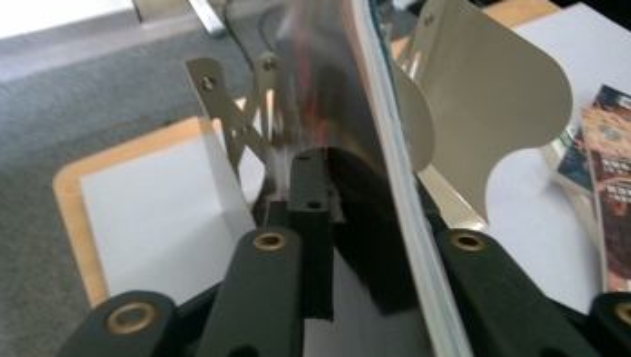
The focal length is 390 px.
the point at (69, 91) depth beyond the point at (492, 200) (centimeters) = 99.3
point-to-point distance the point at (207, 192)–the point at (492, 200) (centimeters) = 29.0
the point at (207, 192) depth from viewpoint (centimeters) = 39.5
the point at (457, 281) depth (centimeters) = 6.5
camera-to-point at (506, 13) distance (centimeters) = 65.2
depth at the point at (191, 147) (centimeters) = 42.9
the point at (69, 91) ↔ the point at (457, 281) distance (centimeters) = 163.0
